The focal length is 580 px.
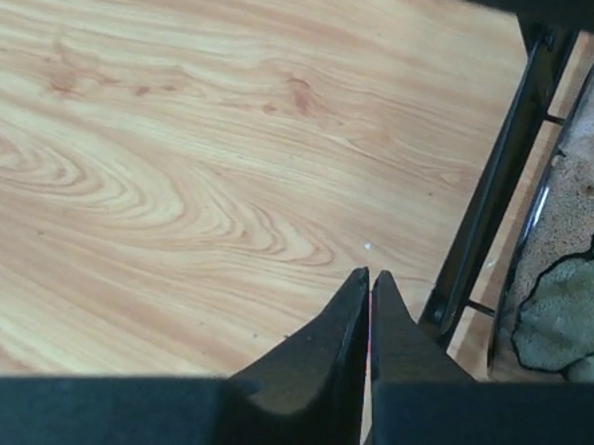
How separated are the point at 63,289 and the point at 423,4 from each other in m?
0.278

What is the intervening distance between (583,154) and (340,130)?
0.198m

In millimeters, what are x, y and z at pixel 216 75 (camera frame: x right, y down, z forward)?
(-47, -90, 360)

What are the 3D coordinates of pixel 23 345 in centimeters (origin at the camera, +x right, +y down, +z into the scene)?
(-16.8, 7.7, 39.5)

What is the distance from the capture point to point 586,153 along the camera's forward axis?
4.86 inches

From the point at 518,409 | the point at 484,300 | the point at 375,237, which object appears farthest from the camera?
the point at 375,237

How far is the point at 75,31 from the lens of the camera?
0.423 metres

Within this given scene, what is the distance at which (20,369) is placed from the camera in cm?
39.3

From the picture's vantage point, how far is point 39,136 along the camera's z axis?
0.420 meters

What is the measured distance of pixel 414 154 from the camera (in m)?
0.292

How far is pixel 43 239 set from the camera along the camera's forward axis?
0.402 metres

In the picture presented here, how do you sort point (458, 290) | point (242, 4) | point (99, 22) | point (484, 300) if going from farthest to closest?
point (99, 22) → point (242, 4) → point (484, 300) → point (458, 290)

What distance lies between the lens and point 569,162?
0.411 ft

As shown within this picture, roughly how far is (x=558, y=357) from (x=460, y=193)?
149mm

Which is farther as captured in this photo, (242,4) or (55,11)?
(55,11)

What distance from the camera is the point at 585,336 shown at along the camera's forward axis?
0.428 feet

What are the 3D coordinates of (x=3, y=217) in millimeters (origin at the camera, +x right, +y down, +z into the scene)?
(-194, -4, 423)

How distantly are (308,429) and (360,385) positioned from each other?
30mm

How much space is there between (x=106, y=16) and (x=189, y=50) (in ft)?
0.257

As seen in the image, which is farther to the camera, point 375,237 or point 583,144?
point 375,237

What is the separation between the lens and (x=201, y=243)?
1.130 ft

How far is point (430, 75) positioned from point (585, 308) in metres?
0.194
